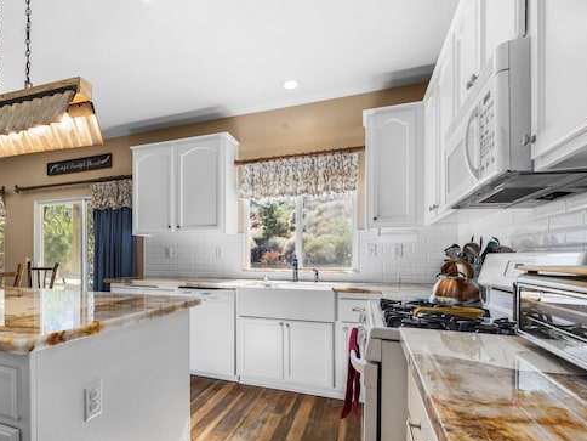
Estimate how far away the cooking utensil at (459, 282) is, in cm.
156.4
